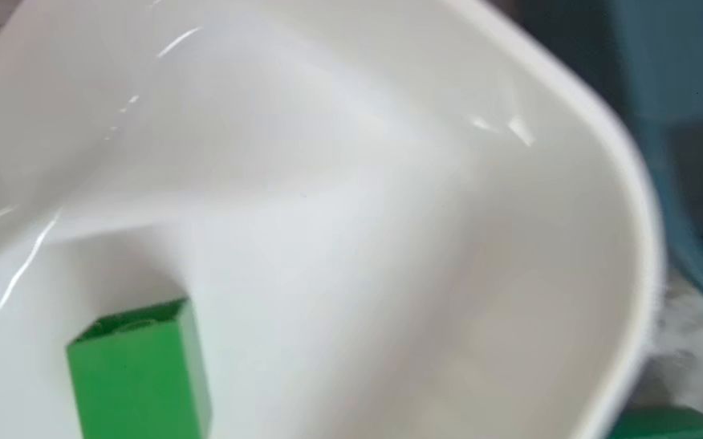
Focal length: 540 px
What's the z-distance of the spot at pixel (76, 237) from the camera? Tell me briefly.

0.169 meters from the camera.

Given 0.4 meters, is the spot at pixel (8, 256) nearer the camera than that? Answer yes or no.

yes

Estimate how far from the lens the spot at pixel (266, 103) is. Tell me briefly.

Maybe 0.179 meters.

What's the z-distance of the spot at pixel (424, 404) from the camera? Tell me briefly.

About 0.182 meters.

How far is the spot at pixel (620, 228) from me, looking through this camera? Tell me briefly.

Somewhere near 0.145 meters.

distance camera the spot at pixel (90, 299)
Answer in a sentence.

The camera is 0.171 meters from the spot at pixel (90, 299).

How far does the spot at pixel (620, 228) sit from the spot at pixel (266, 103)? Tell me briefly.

roughly 0.109 meters

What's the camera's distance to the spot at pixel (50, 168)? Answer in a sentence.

It's about 0.165 meters away.

